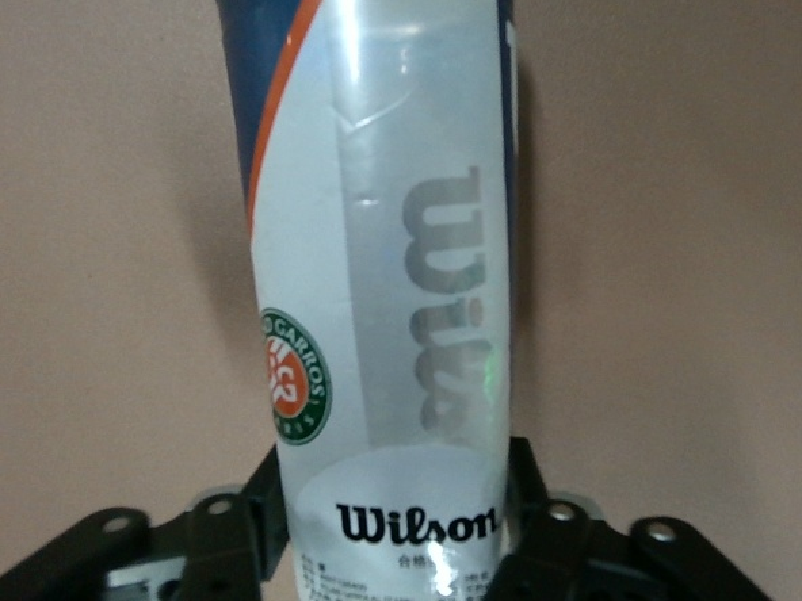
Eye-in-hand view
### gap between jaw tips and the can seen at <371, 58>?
123 mm.

